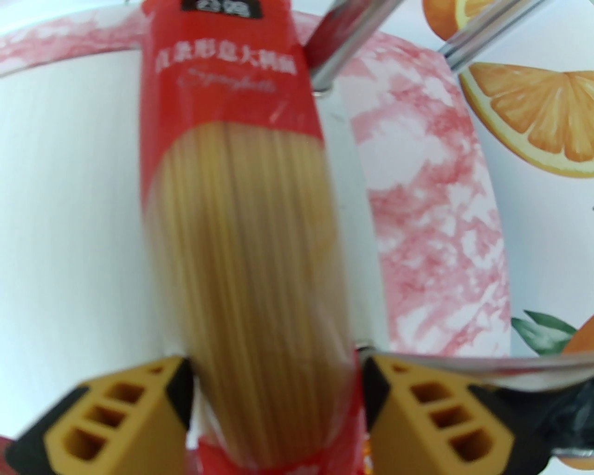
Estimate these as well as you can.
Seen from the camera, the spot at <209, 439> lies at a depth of 82 mm.
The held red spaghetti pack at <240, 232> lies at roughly 96 mm from the camera.
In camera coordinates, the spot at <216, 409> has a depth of 83 mm.
